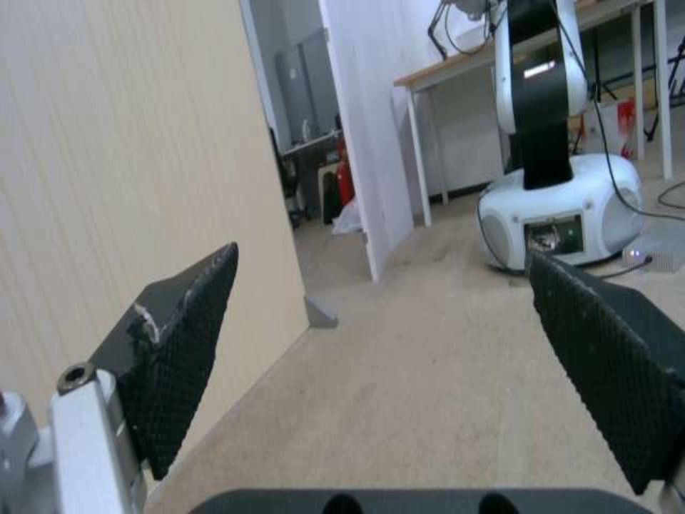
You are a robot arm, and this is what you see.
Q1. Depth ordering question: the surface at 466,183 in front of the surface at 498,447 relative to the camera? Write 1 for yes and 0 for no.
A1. 0

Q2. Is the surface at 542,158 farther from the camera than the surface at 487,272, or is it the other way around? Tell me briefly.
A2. The surface at 487,272, by depth.

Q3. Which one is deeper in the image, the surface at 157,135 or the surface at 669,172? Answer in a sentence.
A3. That's the surface at 669,172.

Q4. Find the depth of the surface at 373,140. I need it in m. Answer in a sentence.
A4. I'd estimate 1.93 m.

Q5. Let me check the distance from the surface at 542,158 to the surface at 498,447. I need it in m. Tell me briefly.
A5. Roughly 0.89 m.

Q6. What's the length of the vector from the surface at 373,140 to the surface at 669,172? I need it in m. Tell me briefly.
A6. Just about 1.48 m.

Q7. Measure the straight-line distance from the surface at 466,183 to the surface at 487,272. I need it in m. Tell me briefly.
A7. Best guess: 1.27 m.

